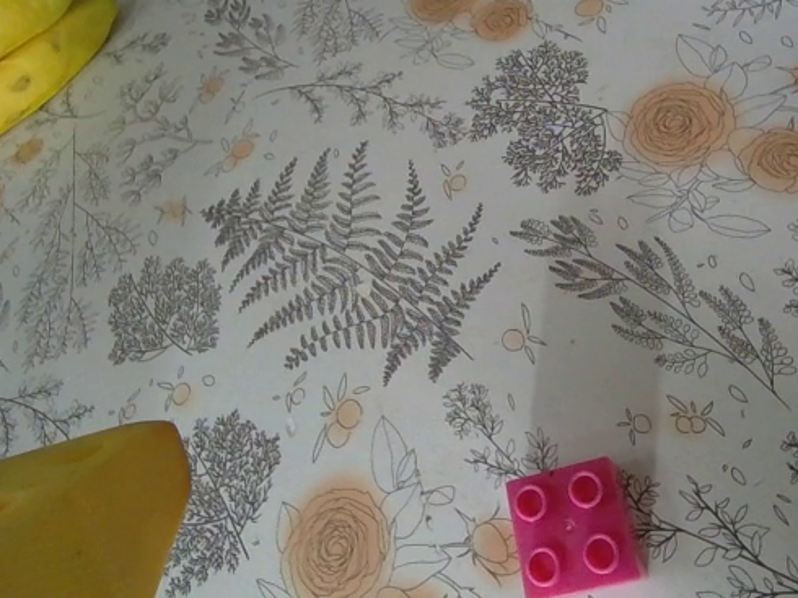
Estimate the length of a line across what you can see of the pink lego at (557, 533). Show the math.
True span ≈ 3.2 cm
Edge pixels: (516, 543), (630, 516)
Span in pixels = √((630 - 516)² + (543 - 516)²) = 117 px
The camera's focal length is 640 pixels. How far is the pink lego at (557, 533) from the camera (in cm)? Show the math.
Depth = focal length × true span / span in pixels = 640 × 3.2 / 117 = 17.5 cm
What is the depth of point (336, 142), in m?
0.301
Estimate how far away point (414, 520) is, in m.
0.207
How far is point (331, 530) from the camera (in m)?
0.214
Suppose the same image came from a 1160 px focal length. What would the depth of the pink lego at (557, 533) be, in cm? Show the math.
Depth = focal length × true span / span in pixels = 1160 × 3.2 / 117 = 31.7 cm
